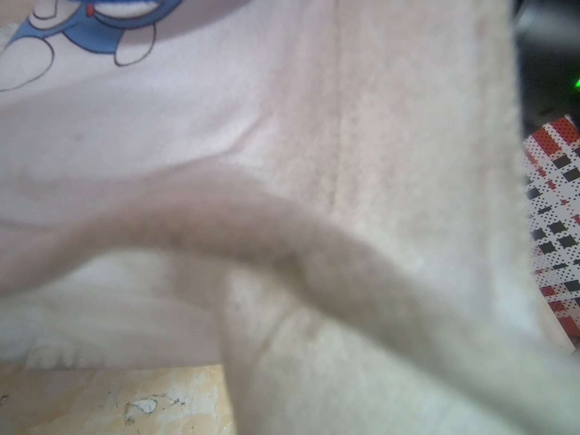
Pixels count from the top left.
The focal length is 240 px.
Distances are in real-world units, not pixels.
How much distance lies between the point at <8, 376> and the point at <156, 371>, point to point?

9 cm

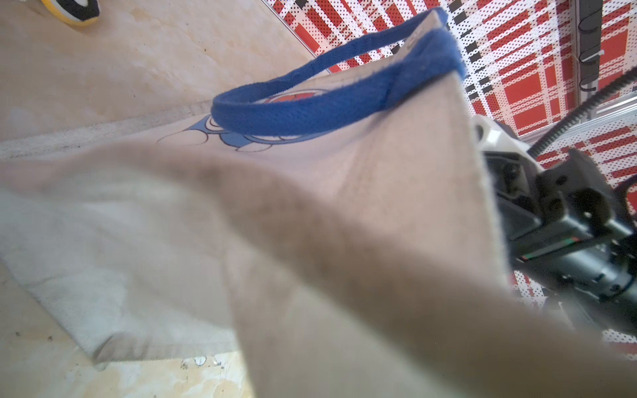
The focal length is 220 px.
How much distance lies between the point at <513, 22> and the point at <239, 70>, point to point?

60 cm

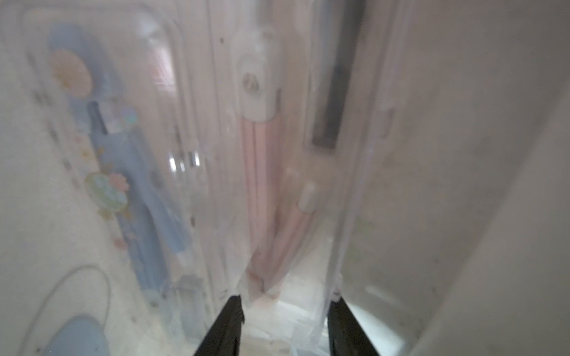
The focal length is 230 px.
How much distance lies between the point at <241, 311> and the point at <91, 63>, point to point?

11 cm

